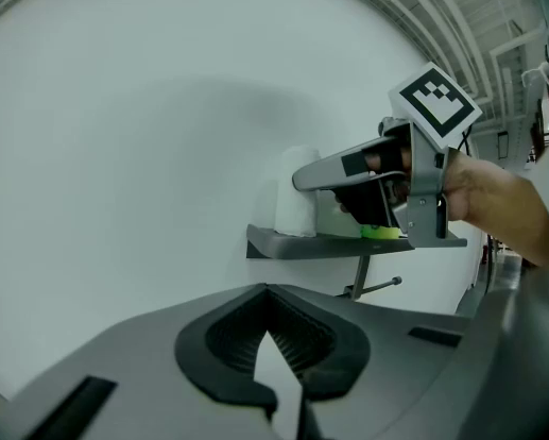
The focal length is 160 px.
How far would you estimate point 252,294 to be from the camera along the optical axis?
9.3 cm

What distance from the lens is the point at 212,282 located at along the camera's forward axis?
20.9 cm

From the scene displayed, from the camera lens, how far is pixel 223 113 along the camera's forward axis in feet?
0.629

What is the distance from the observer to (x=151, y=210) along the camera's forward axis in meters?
0.173

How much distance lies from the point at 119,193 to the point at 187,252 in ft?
0.397

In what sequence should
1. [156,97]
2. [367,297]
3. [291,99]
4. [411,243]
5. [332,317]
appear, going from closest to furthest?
[332,317]
[411,243]
[156,97]
[291,99]
[367,297]

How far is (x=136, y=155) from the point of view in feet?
0.518

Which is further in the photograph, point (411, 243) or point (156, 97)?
point (156, 97)

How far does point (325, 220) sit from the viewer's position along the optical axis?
0.837 ft

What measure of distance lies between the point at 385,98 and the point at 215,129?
1.445 feet

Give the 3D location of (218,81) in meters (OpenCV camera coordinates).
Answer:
(-0.083, -0.207, 0.183)

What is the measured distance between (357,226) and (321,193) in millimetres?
105

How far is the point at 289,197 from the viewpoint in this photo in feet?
0.602

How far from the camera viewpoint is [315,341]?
66 mm

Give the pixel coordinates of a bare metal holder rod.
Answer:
(378, 287)

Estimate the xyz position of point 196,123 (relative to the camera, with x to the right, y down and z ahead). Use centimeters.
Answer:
(-10.5, -13.0, 18.2)

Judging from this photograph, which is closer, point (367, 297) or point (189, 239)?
point (189, 239)

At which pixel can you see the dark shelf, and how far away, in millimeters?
(298,247), 143 millimeters

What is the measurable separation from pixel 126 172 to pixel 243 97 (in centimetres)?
19.7
